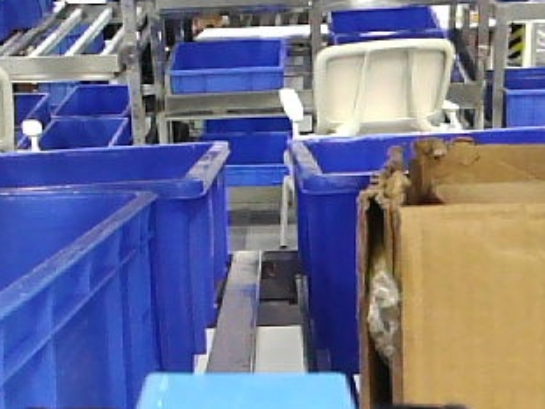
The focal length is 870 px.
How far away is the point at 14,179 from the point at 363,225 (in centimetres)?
77.7

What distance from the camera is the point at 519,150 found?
0.622 meters

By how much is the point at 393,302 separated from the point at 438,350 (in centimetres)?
2.7

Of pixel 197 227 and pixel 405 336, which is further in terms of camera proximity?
pixel 197 227

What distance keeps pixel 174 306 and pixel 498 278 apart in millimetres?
357

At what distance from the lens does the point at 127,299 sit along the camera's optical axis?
548mm

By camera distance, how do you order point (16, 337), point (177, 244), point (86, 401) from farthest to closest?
point (177, 244)
point (86, 401)
point (16, 337)

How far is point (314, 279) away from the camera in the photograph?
0.711 m

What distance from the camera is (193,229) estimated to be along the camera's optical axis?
68.6 centimetres

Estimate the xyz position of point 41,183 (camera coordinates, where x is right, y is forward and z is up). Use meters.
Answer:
(-0.286, 1.071, 0.026)

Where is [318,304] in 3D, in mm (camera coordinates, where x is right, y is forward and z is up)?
(38, 716, -83)

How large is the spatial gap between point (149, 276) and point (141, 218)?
63 mm

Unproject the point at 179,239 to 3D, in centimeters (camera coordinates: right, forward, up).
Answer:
(-7.0, 66.0, -2.7)

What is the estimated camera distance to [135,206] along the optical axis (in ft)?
1.841

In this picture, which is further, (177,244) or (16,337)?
(177,244)

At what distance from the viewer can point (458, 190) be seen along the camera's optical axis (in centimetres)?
62.4

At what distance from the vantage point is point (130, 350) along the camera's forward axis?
1.856ft

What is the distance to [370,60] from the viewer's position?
7.100 ft

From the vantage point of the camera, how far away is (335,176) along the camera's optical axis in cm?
67.2

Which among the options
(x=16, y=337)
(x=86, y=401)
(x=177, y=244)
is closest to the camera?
(x=16, y=337)

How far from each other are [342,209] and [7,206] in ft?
0.828

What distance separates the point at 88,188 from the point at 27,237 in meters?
0.058
